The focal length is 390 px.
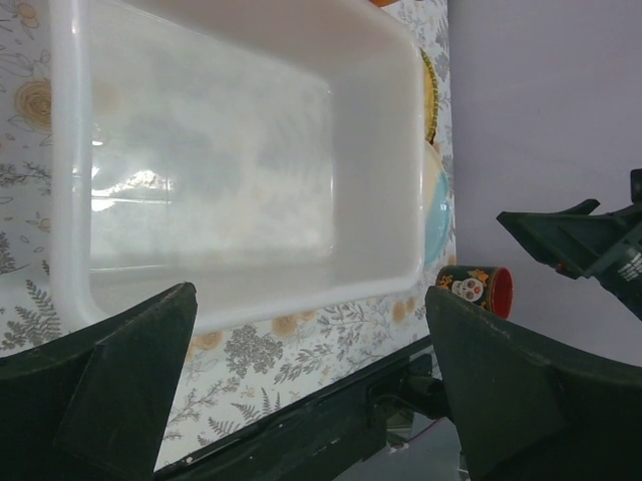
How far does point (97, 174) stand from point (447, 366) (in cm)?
32.4

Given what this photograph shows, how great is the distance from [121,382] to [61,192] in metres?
0.160

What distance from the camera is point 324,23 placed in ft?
1.337

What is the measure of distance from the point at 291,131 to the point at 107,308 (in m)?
0.325

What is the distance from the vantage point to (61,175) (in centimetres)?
21.0

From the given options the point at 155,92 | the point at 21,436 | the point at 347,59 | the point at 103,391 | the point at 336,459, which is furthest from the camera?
the point at 336,459

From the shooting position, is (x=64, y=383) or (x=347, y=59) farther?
(x=347, y=59)

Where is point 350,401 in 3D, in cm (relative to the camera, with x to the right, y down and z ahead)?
(5.6, 23.4, 58.4)

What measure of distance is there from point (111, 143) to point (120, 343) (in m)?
0.302

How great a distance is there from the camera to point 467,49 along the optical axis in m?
0.824

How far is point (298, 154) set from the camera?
50.0 centimetres

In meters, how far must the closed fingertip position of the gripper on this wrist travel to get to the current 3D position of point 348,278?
0.290

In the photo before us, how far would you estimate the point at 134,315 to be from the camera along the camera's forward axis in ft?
0.345

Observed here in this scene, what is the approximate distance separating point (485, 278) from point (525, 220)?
33.6cm

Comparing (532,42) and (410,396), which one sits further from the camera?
(532,42)

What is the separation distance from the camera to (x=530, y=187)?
0.764 m

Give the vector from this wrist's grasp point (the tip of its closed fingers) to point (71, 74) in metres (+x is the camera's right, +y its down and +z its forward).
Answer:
(-0.129, -0.110, 0.061)

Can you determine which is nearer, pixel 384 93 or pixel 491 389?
pixel 491 389

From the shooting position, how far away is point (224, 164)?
1.387 ft

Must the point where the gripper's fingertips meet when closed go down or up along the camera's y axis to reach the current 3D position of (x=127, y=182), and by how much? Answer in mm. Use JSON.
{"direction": "up", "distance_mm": 73}

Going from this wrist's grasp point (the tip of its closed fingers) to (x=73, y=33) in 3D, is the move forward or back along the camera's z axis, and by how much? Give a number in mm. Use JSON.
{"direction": "forward", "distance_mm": 61}

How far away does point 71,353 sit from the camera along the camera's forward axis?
3.14 inches

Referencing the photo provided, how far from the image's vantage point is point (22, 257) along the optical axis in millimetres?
298

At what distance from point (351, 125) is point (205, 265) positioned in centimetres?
27.0

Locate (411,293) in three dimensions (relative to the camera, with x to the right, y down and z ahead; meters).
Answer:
(0.177, 0.088, 0.707)

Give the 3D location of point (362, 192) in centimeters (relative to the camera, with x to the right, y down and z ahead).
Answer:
(6.5, -6.8, 52.0)

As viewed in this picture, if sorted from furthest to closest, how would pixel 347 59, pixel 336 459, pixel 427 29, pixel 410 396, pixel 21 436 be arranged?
1. pixel 427 29
2. pixel 410 396
3. pixel 336 459
4. pixel 347 59
5. pixel 21 436
